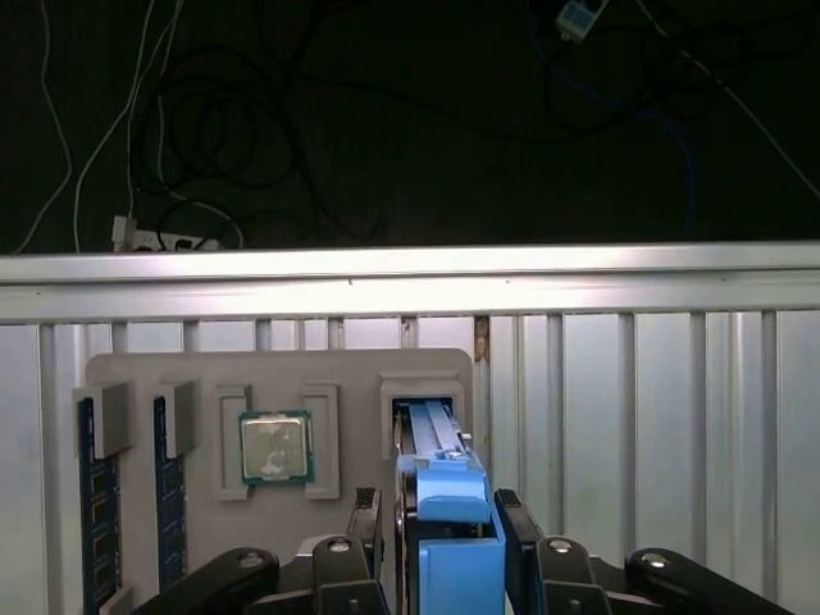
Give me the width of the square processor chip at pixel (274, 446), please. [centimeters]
3.6 cm
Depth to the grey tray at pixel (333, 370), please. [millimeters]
267 mm
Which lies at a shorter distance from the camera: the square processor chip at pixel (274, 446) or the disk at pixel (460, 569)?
The disk
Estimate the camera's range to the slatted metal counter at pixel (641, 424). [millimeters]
278 mm
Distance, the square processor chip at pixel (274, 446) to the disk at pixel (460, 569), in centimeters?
16.2 cm
